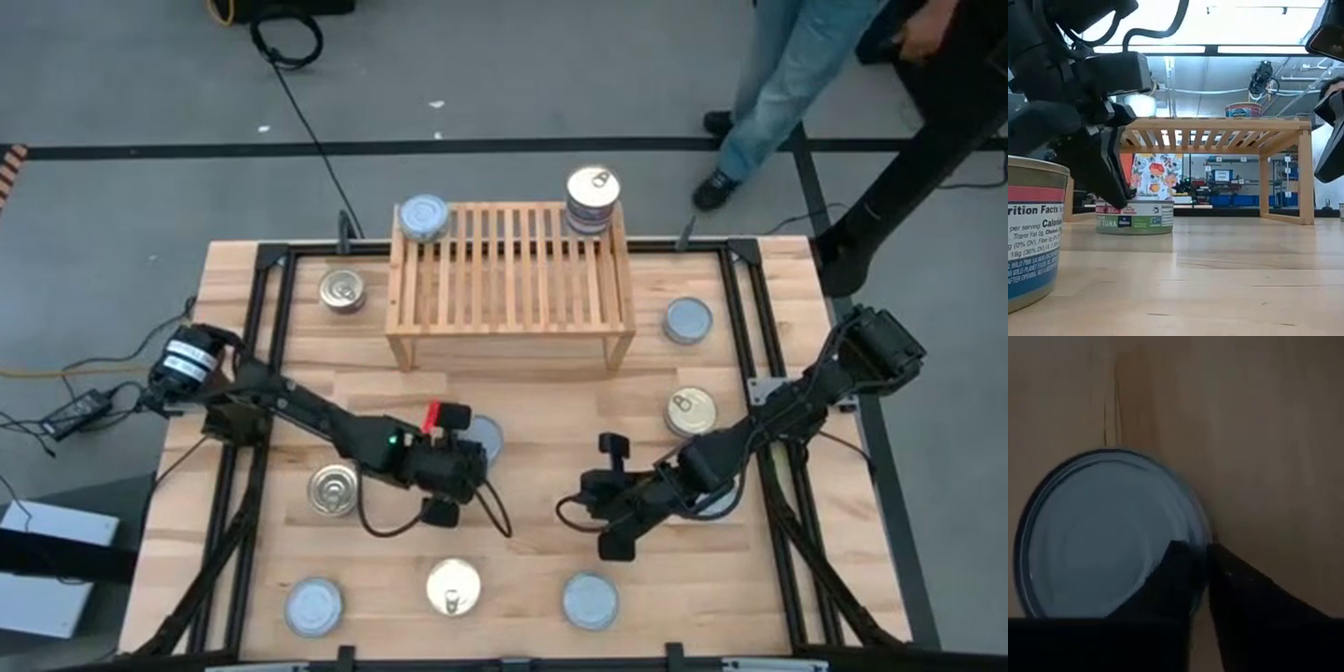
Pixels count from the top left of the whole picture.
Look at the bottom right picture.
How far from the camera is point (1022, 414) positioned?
0.571 ft

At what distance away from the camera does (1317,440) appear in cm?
12.3

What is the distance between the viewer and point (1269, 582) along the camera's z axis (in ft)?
0.247

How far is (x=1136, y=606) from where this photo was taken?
0.203 feet

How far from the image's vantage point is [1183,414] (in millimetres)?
142

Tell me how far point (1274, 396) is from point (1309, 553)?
0.222 ft

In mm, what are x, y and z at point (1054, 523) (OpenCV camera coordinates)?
(-51, 8, 126)

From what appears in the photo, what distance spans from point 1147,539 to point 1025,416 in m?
0.115

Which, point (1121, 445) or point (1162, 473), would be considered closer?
point (1162, 473)

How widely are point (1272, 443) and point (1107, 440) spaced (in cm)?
8.0

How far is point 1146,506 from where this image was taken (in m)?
0.118

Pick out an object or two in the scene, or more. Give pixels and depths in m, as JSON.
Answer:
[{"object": "mid-table blue-lid tin", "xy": [1111, 534], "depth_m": 0.120}]

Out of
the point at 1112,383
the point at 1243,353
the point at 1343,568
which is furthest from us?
the point at 1112,383

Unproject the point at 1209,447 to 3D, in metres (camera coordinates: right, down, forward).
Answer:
(0.015, -0.025, 0.137)

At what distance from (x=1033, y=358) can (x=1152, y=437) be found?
9.4 cm

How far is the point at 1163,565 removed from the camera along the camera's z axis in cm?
8.5

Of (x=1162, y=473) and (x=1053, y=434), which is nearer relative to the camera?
(x=1162, y=473)

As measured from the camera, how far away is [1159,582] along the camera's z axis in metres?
0.074
